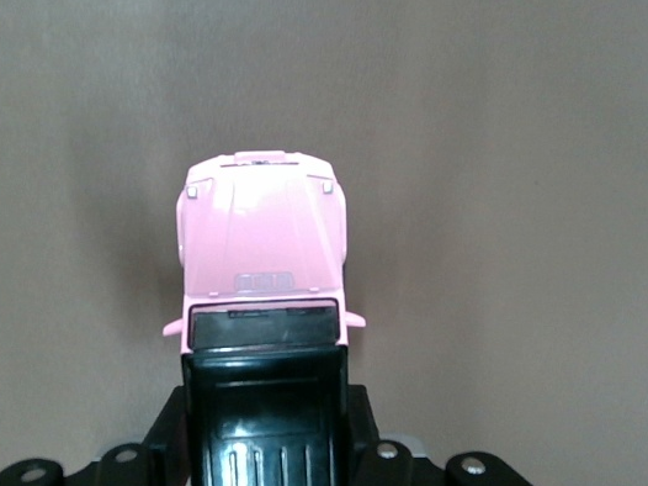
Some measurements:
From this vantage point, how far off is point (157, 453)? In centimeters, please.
12.1 centimeters
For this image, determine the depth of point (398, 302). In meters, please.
0.180 meters
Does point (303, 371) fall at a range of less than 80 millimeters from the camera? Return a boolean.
false
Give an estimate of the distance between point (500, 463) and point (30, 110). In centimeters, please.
16.8 centimeters
